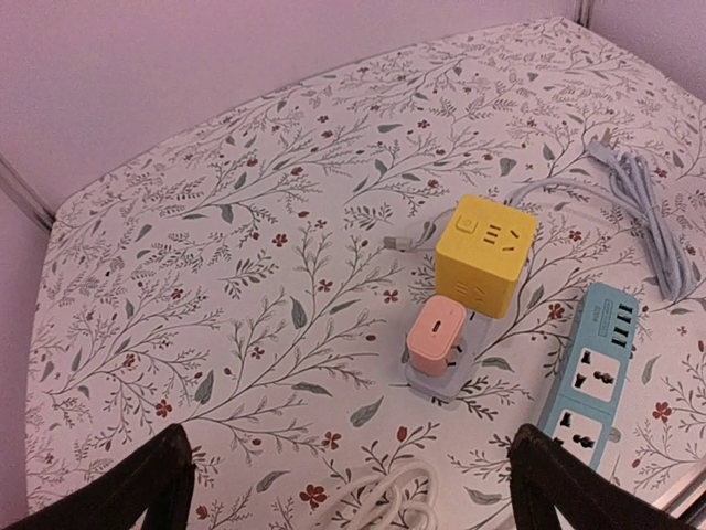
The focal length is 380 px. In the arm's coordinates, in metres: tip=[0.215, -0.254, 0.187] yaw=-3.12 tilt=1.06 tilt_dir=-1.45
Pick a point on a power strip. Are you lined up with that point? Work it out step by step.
Power strip: pixel (577, 419)
Going straight down, the gripper lands at: (393, 477)
Gap right in the picture ≈ 0.132 m
Gap up in the picture ≈ 0.022 m
Picture right, in the arm's axes = (cos(yaw), sin(yaw)) = (cos(-3.12), sin(-3.12)) = (-1.000, -0.022)
Picture up, in the arm's axes = (-sin(yaw), cos(yaw)) = (0.022, -1.000)
Move = gap right · picture right + gap up · picture up = 0.132 · (-1.000, -0.022) + 0.022 · (0.022, -1.000) = (-0.132, -0.025) m
Target = tip + move = (0.215, -0.254) + (-0.132, -0.025) = (0.083, -0.279) m
Length of the move = √((-0.132)² + (-0.025)²) = 0.134 m
Lined up (within 0.02 m)? 0.134 ≥ 0.02, so no
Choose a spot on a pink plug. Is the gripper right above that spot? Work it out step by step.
Pink plug: pixel (435, 334)
Going straight down, the gripper lands at: (393, 477)
Gap right in the picture ≈ 0.034 m
Gap up in the picture ≈ 0.083 m
Picture right, in the arm's axes = (cos(yaw), sin(yaw)) = (cos(-3.12), sin(-3.12)) = (-1.000, -0.022)
Picture up, in the arm's axes = (-sin(yaw), cos(yaw)) = (0.022, -1.000)
Move = gap right · picture right + gap up · picture up = 0.034 · (-1.000, -0.022) + 0.083 · (0.022, -1.000) = (-0.032, -0.084) m
Target = tip + move = (0.215, -0.254) + (-0.032, -0.084) = (0.183, -0.338) m
Length of the move = √((-0.032)² + (-0.084)²) = 0.090 m
Lined up (within 0.02 m)? 0.090 ≥ 0.02, so no
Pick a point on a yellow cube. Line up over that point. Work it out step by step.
Yellow cube: pixel (483, 245)
Going straight down, the gripper lands at: (393, 477)
Gap right in the picture ≈ 0.072 m
Gap up in the picture ≈ 0.134 m
Picture right, in the arm's axes = (cos(yaw), sin(yaw)) = (cos(-3.12), sin(-3.12)) = (-1.000, -0.022)
Picture up, in the arm's axes = (-sin(yaw), cos(yaw)) = (0.022, -1.000)
Move = gap right · picture right + gap up · picture up = 0.072 · (-1.000, -0.022) + 0.134 · (0.022, -1.000) = (-0.069, -0.136) m
Target = tip + move = (0.215, -0.254) + (-0.069, -0.136) = (0.146, -0.390) m
Length of the move = √((-0.069)² + (-0.136)²) = 0.153 m
Lined up before moving (within 0.02 m)? 0.153 ≥ 0.02, so no
